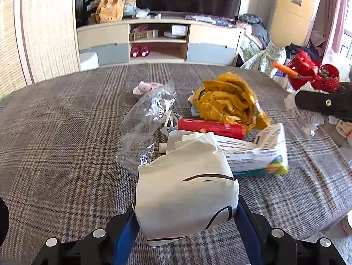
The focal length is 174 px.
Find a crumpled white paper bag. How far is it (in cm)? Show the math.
Position in the image: (189, 190)
Endpoints: (135, 214), (230, 170)
Apparent span = √((230 − 135)² + (214 − 170)²) = 105 px
Physical span ≈ 5.8 cm
Depth = focal length × physical span ÷ apparent span = 174 × 5.8 ÷ 105 = 9.6 cm
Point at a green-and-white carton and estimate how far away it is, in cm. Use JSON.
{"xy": [262, 154], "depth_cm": 18.7}
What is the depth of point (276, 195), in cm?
21.3
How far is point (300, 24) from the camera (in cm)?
113.9
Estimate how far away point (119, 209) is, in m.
0.18
